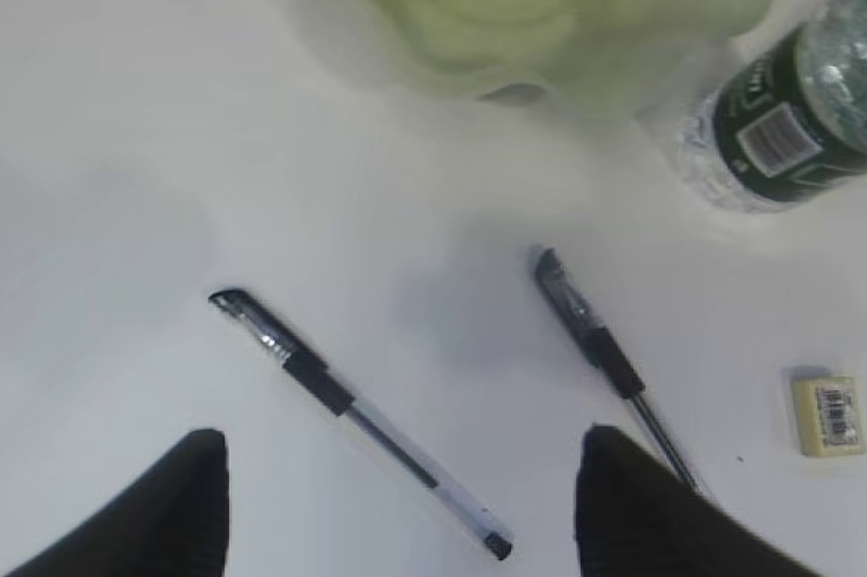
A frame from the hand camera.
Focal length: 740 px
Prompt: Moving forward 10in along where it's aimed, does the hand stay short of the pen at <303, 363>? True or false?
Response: false

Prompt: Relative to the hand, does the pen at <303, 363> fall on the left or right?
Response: In the photo, the pen at <303, 363> is found to the left of the gripper.

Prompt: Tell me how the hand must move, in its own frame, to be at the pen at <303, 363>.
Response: Using the gripper's own axes, the move from the fingertips to the pen at <303, 363> is 1.4in to the left, 2.3in down and 6.1in forward.

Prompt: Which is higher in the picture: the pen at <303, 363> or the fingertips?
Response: The pen at <303, 363> is higher in the picture.

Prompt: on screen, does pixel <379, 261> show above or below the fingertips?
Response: In the picture, pixel <379, 261> is above the fingertips.

